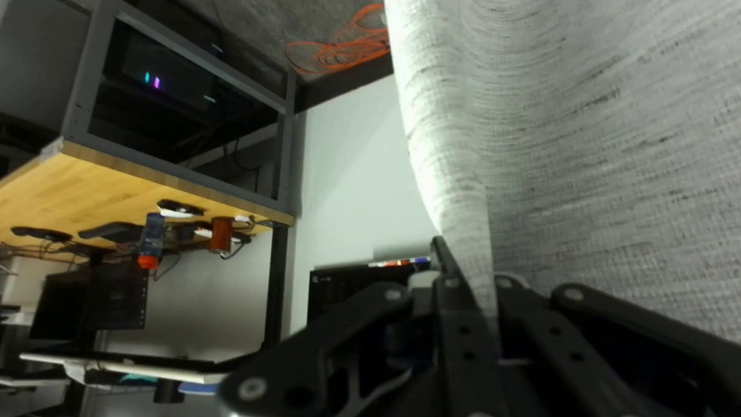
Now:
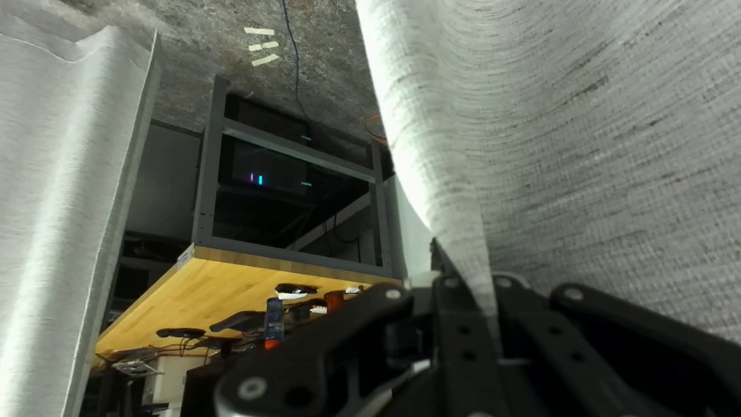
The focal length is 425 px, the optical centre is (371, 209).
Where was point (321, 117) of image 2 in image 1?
[238, 29]
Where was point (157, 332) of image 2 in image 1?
[12, 229]
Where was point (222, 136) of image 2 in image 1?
[115, 21]
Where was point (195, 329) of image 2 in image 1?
[60, 232]
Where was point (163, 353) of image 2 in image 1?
[19, 253]
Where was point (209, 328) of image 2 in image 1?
[78, 233]
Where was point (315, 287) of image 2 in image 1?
[203, 209]
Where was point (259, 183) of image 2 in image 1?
[155, 86]
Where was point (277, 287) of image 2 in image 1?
[159, 202]
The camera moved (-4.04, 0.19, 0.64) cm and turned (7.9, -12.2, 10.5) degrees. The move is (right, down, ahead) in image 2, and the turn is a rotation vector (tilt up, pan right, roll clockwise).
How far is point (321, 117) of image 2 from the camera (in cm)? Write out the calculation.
Match in image 1: (238, 29)
Lens distortion: small
Corrected for the turn = (238, 29) rotated by (-7.9, 12.2, -10.5) degrees = (313, 118)
Parallax in x = 313 − 321 = -8 px, too small to triangulate
Estimated depth ≈ 208.0 cm
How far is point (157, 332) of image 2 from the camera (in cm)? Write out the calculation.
Match in image 1: (12, 229)
Lens distortion: small
Corrected for the turn = (12, 229) rotated by (-7.9, 12.2, -10.5) degrees = (152, 332)
Parallax in x = 152 − 157 = -5 px, too small to triangulate
Estimated depth ≈ 259.9 cm
